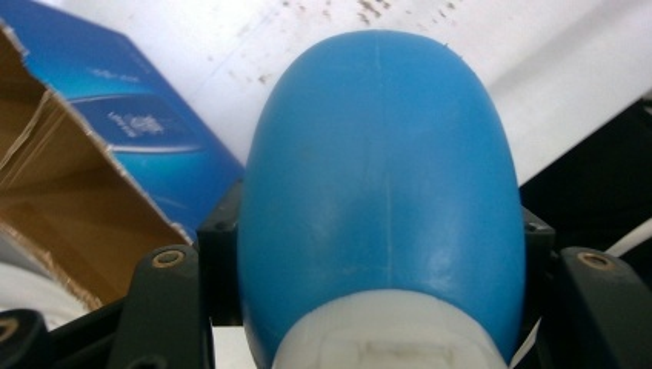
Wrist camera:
What's the depth of the bottle located at (385, 192) in this frame? Answer: The z-distance from the camera to the bottle located at (385, 192) is 0.063 m.
Tell me the depth offset from point (362, 343) to point (623, 191). Answer: The depth gap between point (362, 343) and the farther point (623, 191) is 0.359 m.
How far into the scene is point (137, 197), counting from the camera? Answer: From the viewpoint of this photo, point (137, 197) is 0.334 m away.
Which one is closer up, point (6, 156) or point (529, 168)? Answer: Of point (529, 168) and point (6, 156), the one nearer the lens is point (6, 156).
Can you tell how far point (277, 275) is from the camera? Answer: Point (277, 275) appears at a camera distance of 0.065 m.
Determine the distance from point (232, 34) to the bottle located at (385, 192). Answer: As the crow flies, point (232, 34) to the bottle located at (385, 192) is 0.330 m.
